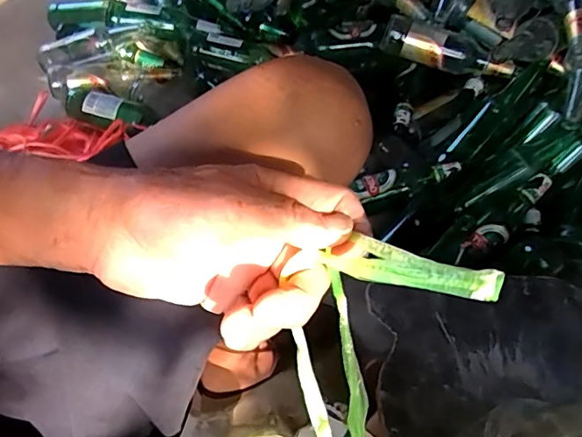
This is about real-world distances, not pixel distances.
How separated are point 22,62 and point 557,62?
112.2 cm

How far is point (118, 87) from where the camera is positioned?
1053 mm

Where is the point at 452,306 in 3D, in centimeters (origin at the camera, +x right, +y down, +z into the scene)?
(19.4, 10.6, 61.8)

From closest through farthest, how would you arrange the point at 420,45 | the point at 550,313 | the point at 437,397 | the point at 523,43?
1. the point at 437,397
2. the point at 550,313
3. the point at 523,43
4. the point at 420,45

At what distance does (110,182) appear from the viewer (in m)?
0.234

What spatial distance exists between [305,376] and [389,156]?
83.2cm

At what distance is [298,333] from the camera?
10.40 inches

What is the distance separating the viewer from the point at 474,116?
98.6 centimetres

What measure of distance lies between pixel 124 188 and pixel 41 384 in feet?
0.542

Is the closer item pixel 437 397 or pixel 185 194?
pixel 185 194

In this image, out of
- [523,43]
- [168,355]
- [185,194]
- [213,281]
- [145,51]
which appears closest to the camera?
[185,194]

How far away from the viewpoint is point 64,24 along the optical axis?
114.5 cm

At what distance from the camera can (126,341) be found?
0.339m

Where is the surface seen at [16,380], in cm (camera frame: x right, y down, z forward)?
(-17.2, 10.1, 30.5)

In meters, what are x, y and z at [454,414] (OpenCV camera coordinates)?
(0.172, 0.207, 0.537)

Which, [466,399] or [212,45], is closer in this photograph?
[466,399]

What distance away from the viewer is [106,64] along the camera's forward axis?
1.076m

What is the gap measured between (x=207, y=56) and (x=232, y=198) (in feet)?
2.985

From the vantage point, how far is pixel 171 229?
0.228 metres

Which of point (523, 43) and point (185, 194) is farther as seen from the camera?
point (523, 43)

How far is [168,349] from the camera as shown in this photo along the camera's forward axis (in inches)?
14.44

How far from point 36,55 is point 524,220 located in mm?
1078

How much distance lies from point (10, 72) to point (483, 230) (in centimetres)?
105.4
